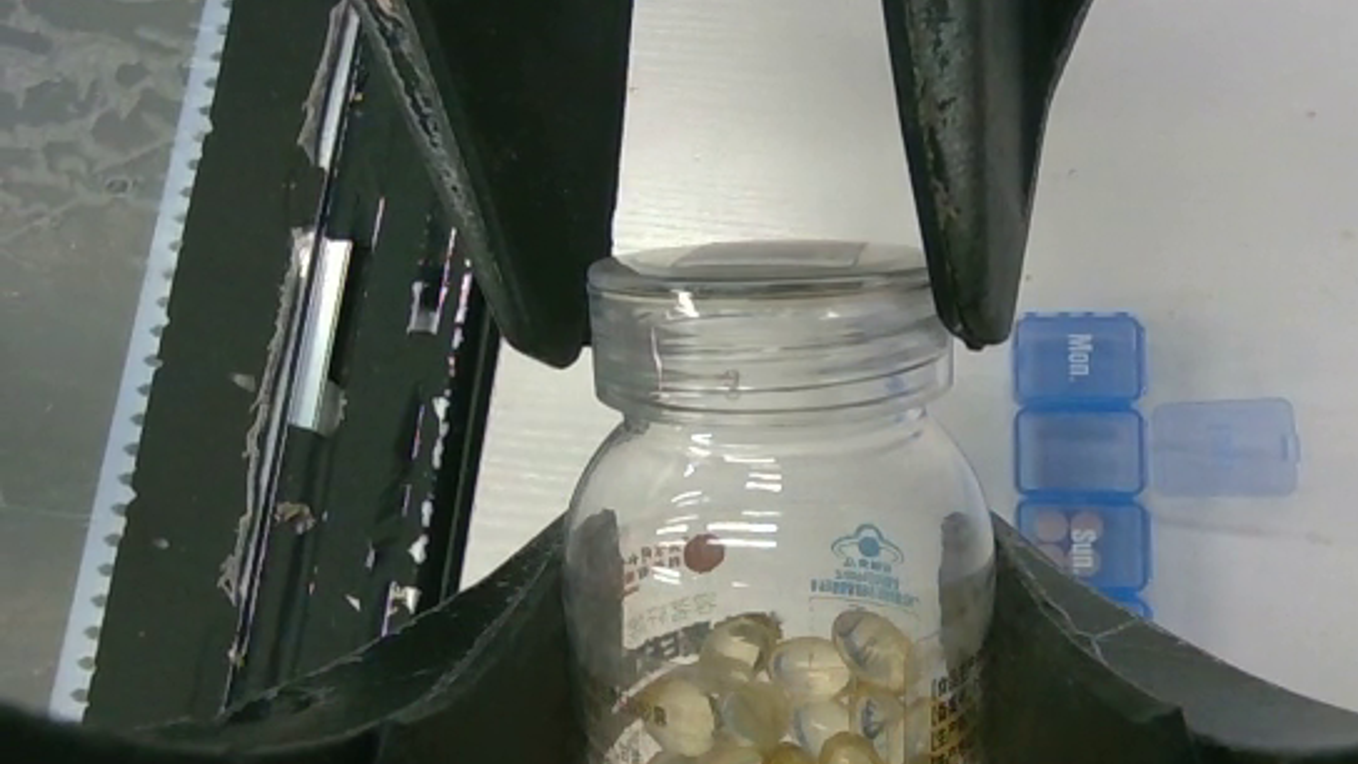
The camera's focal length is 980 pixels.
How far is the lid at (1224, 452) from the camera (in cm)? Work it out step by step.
Real size: about 2.8 cm
Endpoints: (1224, 400), (1224, 495)
Size in pixels = 495 - 400 = 95 px
Distance = focal length * real size / size in pixels = 980 * 2.8 / 95 = 28.9 cm
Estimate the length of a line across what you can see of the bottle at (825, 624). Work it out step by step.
Real size: about 4.7 cm
Endpoints: (567, 624), (987, 624)
Size in pixels = 987 - 567 = 420 px
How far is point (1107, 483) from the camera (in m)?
0.291
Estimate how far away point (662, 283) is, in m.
0.097
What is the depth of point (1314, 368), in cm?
30.9
